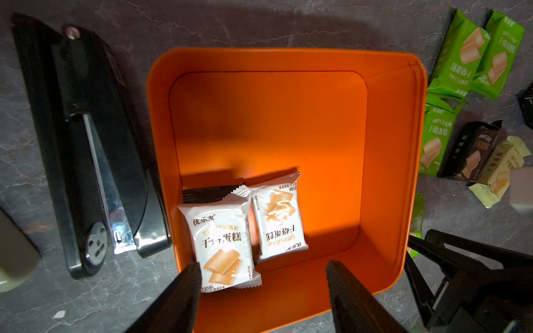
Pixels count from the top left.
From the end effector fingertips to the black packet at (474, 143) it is 11 inches.
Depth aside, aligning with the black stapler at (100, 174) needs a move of 4 inches to the left and 1 inch up.
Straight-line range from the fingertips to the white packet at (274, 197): 3 inches.
